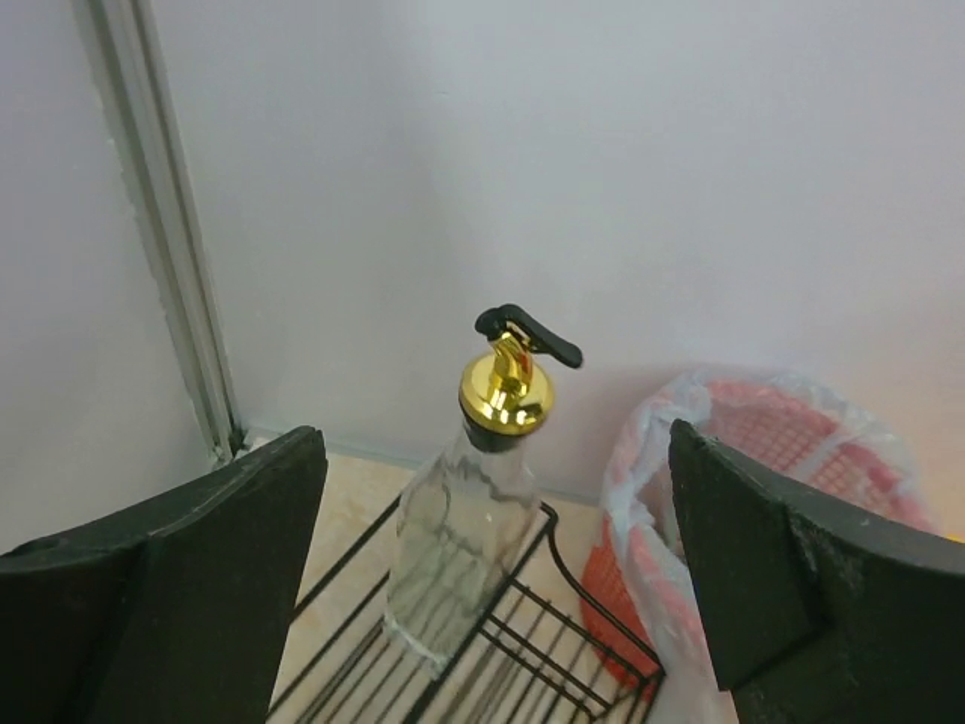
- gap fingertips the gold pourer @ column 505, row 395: 0.062 metres
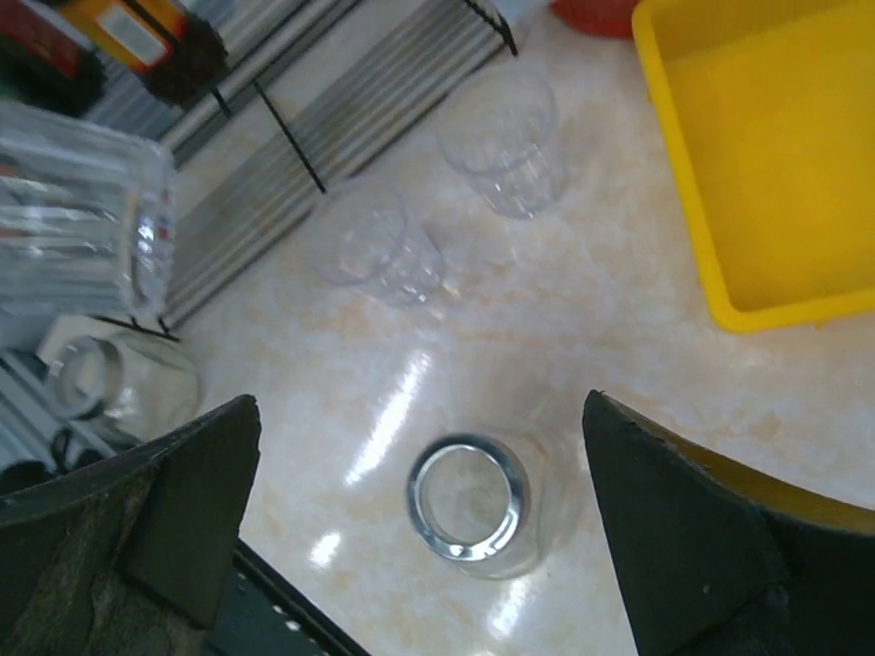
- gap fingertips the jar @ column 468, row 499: 0.163 metres
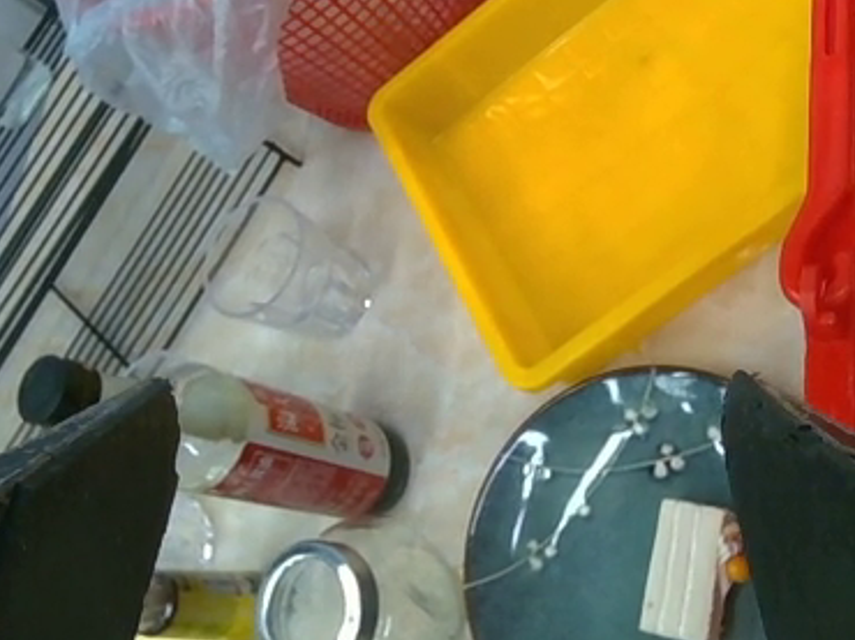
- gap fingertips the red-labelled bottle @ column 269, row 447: 0.346 metres
